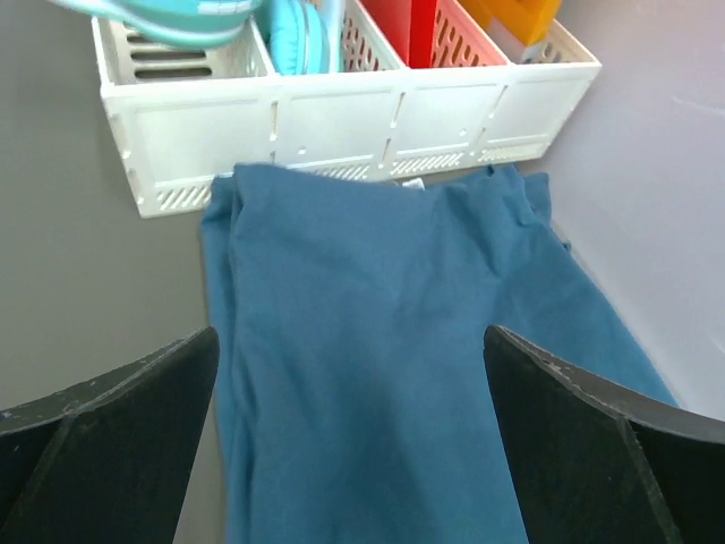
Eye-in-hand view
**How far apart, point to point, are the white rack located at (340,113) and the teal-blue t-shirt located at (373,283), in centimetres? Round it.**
Looks like 11 cm.

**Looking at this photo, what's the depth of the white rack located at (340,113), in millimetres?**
Somewhere near 267 mm.

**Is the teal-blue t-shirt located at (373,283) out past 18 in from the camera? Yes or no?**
No

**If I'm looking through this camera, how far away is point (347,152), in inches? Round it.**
I'd say 12 in.

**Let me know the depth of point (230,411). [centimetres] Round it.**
That's 21 cm.

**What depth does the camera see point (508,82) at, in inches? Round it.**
It's about 12 in away.

